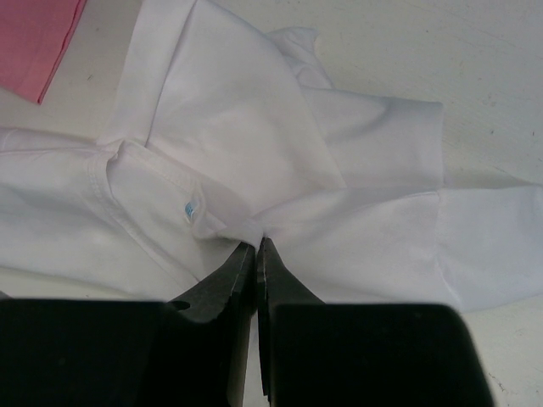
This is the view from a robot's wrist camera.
Q: Which is closer to the camera if you compare point (295,114) and point (281,271)?
A: Point (281,271)
Q: For this image, determine the depth of point (192,105).
A: 24.3 cm
Q: Estimate how far point (47,150) lies from point (192,105) in the physical scene.
A: 11.1 cm
Q: how far between point (468,308) and point (281,271)
A: 19.9 cm
Q: How far are point (295,114) and point (487,91) from each other?
A: 16.1 cm
Q: From this vantage point, how far off is point (47,150)?
A: 24.1 cm
